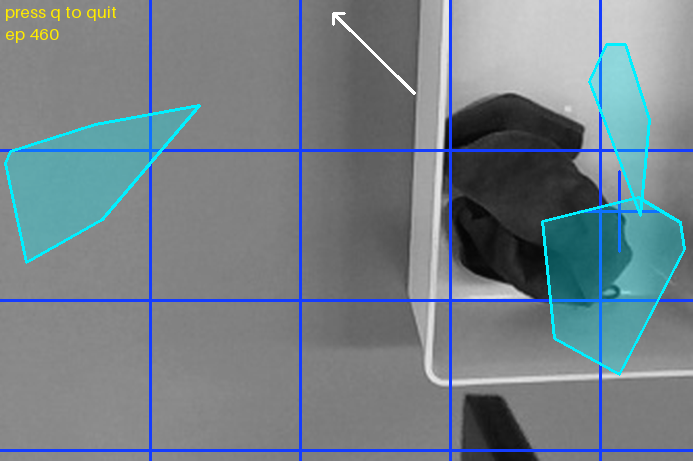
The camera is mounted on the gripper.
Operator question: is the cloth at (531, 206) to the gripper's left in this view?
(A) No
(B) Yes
A

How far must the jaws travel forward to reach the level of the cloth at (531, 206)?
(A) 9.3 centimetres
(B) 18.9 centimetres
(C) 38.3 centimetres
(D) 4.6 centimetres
C

